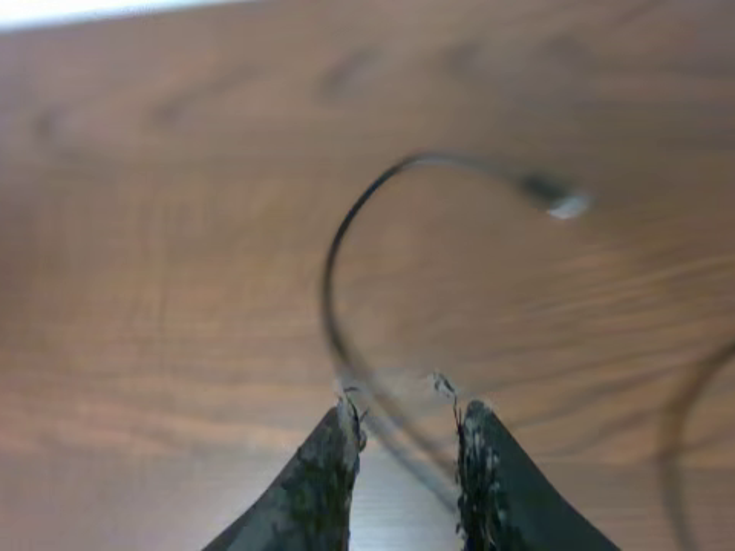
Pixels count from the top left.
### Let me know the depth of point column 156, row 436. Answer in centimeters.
About 33.9 centimeters.

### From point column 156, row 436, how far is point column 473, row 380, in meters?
About 0.213 meters.

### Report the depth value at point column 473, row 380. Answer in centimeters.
About 30.1 centimeters.

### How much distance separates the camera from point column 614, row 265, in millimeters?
About 296 millimeters.

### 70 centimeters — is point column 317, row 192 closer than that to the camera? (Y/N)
Y.

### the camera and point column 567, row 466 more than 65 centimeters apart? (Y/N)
N.

